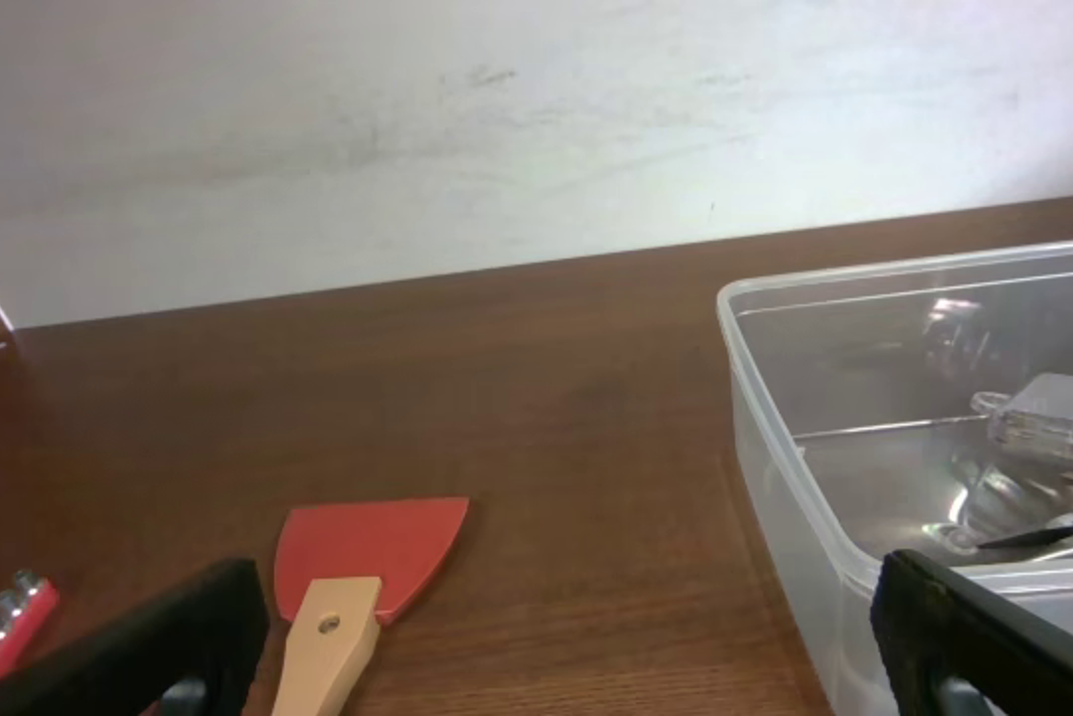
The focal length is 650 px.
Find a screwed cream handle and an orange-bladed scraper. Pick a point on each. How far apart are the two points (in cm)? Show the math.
Screwed cream handle: at (330, 639), depth ≈ 26.8 cm
Orange-bladed scraper: at (362, 549), depth ≈ 31.6 cm
Gap across the image ≈ 2.4 cm
Depth gap = 31.6 − 26.8 = 4.8 cm
Straight-line distance = √(gap across the image² + depth gap²) = √(2.4² + 4.8²) = 5.4 cm
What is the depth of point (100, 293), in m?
0.631
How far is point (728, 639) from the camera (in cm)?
26.8
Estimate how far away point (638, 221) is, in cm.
61.6
